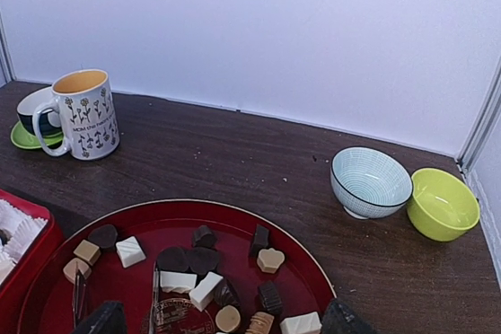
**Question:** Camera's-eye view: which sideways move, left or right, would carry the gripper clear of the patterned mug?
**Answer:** Right.

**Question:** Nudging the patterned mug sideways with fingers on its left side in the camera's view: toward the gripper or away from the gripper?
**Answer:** Toward the gripper.

